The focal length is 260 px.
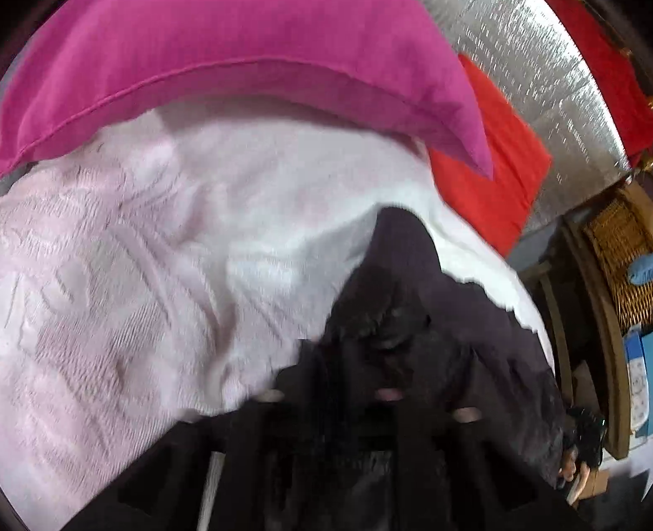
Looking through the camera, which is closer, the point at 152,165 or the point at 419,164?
the point at 152,165

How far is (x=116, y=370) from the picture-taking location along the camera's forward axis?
0.277 ft

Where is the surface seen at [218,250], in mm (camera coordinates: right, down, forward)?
(-70, -11, 156)

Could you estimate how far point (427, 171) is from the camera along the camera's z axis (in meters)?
0.289

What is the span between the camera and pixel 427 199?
28.2 centimetres

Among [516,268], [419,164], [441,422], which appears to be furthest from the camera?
[516,268]

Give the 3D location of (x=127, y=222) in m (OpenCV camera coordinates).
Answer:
(-0.132, -0.031, 0.131)

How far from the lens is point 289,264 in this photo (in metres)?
0.186

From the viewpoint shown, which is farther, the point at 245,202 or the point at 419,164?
the point at 419,164

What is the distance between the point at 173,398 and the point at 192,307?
0.048 meters

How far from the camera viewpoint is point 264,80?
0.360 feet

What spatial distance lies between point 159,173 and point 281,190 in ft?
0.345

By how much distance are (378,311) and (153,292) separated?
0.123 m

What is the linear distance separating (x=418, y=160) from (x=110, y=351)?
327mm

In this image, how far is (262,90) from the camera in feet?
0.414

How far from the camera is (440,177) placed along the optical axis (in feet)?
1.408

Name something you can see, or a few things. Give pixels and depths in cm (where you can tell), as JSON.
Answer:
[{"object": "dark garment", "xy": [408, 295]}, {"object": "pink pillow", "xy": [241, 44]}, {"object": "white bedspread", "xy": [158, 245], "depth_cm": 13.5}]

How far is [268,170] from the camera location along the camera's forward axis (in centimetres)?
19.1
